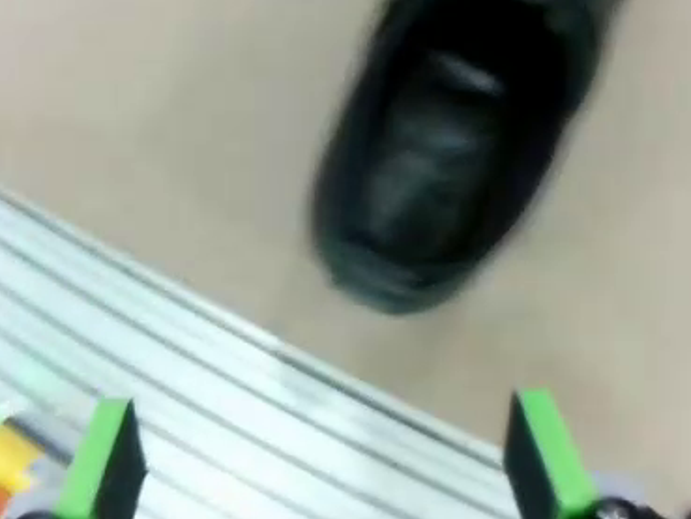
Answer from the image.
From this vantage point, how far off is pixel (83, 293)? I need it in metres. The camera is 0.457 m from pixel (83, 293).
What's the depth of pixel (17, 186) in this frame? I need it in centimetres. Estimated at 31.2 cm.
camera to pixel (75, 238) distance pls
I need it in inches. Close to 18.0 in.
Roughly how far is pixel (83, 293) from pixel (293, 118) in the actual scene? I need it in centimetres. Around 24.2 cm, point to point.
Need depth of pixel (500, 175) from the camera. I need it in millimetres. Roughly 218 mm from the viewpoint.
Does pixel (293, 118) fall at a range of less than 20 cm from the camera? no
